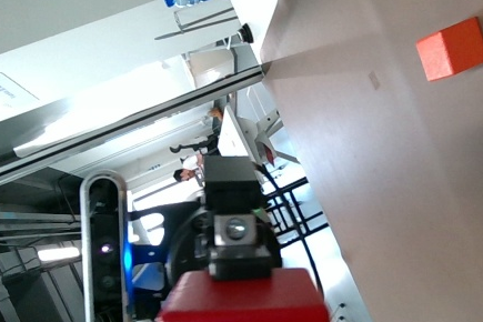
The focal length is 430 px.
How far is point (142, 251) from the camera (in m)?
0.323
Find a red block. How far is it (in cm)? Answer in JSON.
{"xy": [454, 49], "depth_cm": 45.6}
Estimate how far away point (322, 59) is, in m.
0.890
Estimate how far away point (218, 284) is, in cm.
15.6
